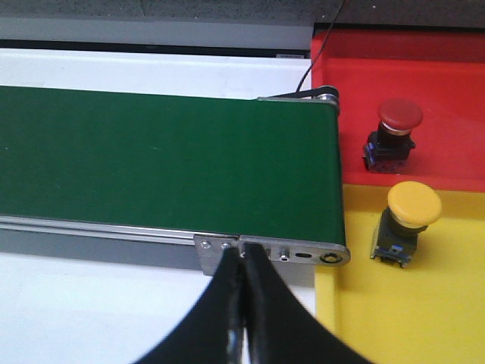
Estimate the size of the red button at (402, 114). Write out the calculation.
Real size ≈ 3.7 cm
Edges: (379, 109), (421, 119)
Size in pixels = √((421 − 379)² + (119 − 109)²) = 43 px
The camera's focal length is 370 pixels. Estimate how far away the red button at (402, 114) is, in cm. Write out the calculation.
Distance from the camera = focal length × real size / size in pixels = 370 × 3.7 / 43 = 31.8 cm
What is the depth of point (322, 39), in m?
0.487
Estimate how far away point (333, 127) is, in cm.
34.0
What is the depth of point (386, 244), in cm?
30.8
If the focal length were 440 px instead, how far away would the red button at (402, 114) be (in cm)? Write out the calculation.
Distance from the camera = focal length × real size / size in pixels = 440 × 3.7 / 43 = 37.9 cm
